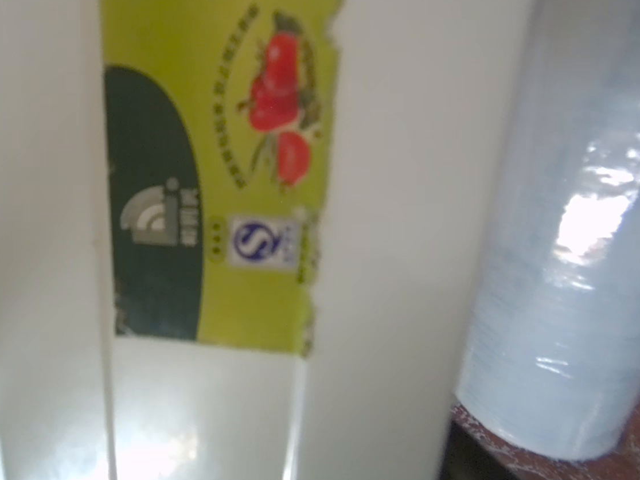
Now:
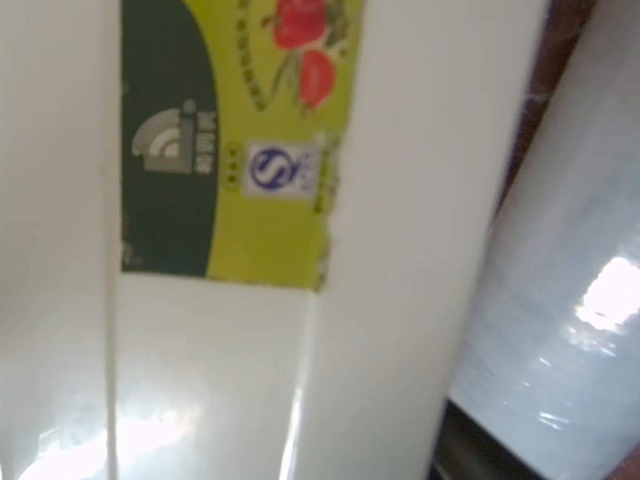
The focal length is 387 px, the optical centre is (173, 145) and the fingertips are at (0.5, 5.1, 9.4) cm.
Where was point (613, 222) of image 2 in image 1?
[568, 163]
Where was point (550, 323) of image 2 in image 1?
[524, 265]
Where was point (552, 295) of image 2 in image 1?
[520, 238]
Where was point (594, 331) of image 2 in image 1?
[562, 266]
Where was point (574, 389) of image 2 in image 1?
[561, 328]
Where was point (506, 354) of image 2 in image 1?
[494, 304]
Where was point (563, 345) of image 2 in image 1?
[540, 285]
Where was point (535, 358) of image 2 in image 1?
[520, 303]
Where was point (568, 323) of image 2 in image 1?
[538, 262]
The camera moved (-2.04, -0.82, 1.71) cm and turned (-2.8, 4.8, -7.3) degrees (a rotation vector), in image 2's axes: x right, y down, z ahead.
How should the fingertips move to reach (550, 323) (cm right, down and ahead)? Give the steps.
In image 1: (524, 265)
Lens distortion: small
Corrected for the turn = (524, 265) rotated by (2.8, -4.8, 7.3) degrees = (449, 275)
Shift in x = 449 - 550 = -101 px
Pixels from centre = 449 - 173 = 276 px
Depth = (focal length × move right - pixels from centre × move ahead) / shift = (387 × (-2.04) - 276 × 1.71) / (-101) = (-789.48 - 471.96) / (-101) = -1261.44 / (-101) = 12.5 cm
Right of the camera ≈ 12.2 cm
Down from the camera ≈ 5.4 cm
From the fingertips = (right, down, depth) - fingertips = (12.2, 5.4, 12.5) - (0.5, 5.1, 9.4) = (11.7, 0.3, 3.1) cm
Between the fingers? no
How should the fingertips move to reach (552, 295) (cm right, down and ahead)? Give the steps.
In image 1: (520, 238)
Lens distortion: small
Corrected for the turn = (520, 238) rotated by (2.8, -4.8, 7.3) degrees = (450, 251)
Shift in x = 450 - 552 = -102 px
Pixels from centre = 450 - 173 = 277 px
Depth = (focal length × move right - pixels from centre × move ahead) / shift = (387 × (-2.04) - 277 × 1.71) / (-102) = (-789.48 - 473.67) / (-102) = -1263.15 / (-102) = 12.4 cm
Right of the camera ≈ 12.2 cm
Down from the camera ≈ 4.5 cm
From the fingertips = (right, down, depth) - fingertips = (12.2, 4.5, 12.4) - (0.5, 5.1, 9.4) = (11.7, -0.6, 3.0) cm
Between the fingers? no
